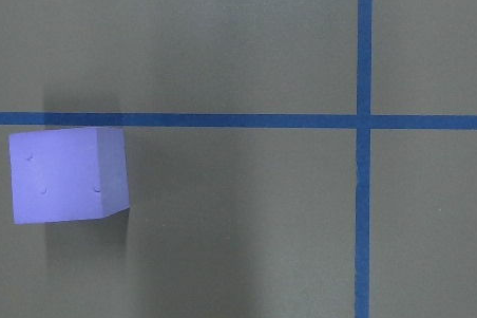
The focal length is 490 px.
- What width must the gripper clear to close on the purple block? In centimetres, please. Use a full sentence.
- The estimated width of the purple block is 8.0 cm.
